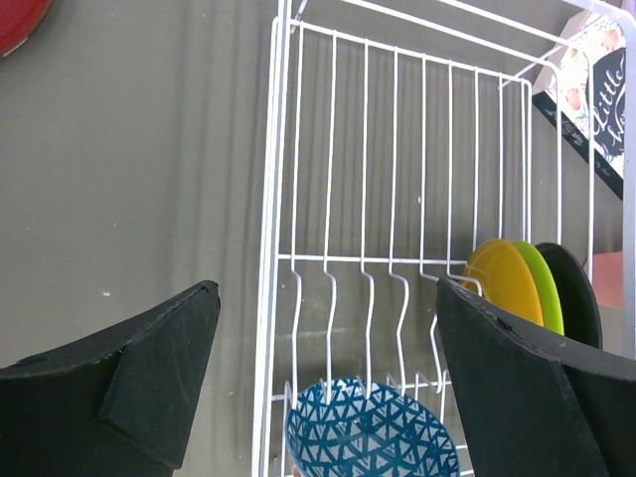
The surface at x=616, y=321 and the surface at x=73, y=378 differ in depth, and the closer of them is the surface at x=73, y=378.
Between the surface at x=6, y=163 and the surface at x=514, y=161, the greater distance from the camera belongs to the surface at x=514, y=161.
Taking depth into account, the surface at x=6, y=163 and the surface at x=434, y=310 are 35.6 cm apart.
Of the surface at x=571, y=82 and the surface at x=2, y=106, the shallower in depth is the surface at x=2, y=106.
